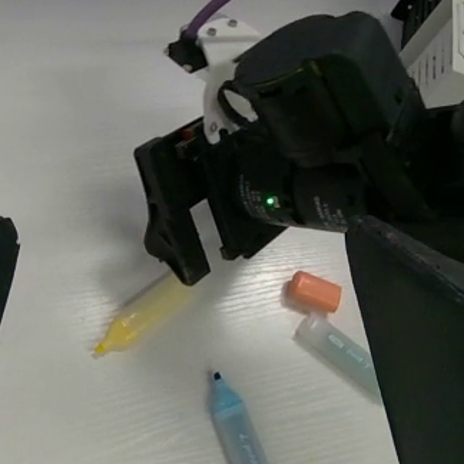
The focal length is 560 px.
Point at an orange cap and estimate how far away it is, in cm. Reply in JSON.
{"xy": [307, 290], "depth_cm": 44.7}
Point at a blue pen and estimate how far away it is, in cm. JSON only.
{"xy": [237, 436], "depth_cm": 38.2}
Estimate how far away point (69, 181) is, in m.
0.46
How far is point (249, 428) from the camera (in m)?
0.39
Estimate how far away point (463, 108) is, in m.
0.27
